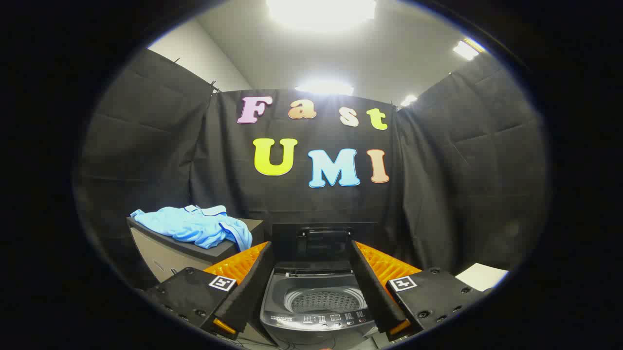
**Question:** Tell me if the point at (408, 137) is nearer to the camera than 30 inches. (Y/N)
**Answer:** N

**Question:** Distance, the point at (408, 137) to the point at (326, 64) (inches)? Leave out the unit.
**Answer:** 72.5

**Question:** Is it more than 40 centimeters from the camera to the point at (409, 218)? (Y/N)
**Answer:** Y

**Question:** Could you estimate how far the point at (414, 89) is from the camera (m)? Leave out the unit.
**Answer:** 2.036

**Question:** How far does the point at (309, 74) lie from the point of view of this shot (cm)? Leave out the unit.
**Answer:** 204.4

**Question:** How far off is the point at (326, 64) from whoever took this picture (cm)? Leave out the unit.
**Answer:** 179.3

